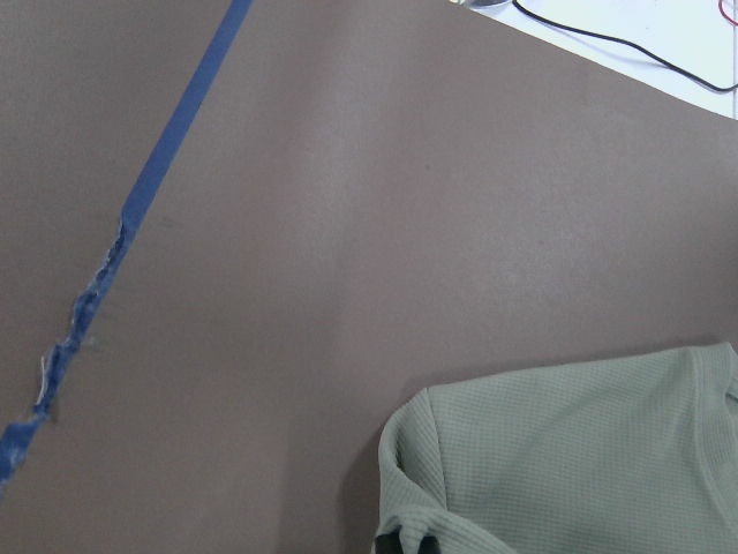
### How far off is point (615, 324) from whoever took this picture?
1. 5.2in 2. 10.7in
2.

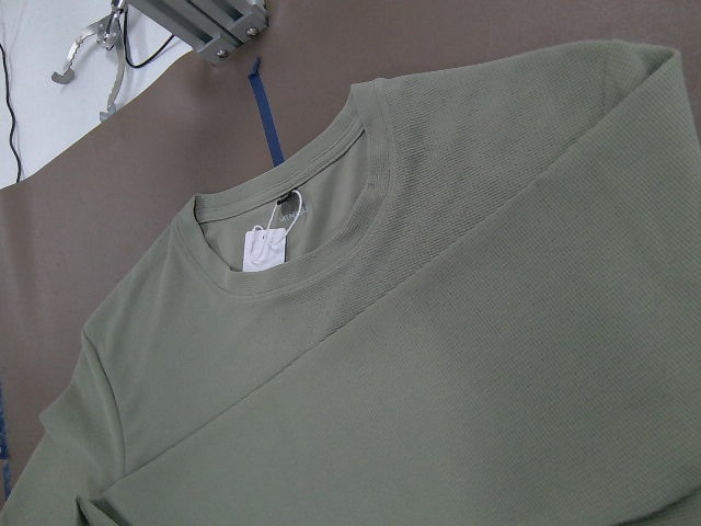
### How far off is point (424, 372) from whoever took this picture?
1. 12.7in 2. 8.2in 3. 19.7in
1.

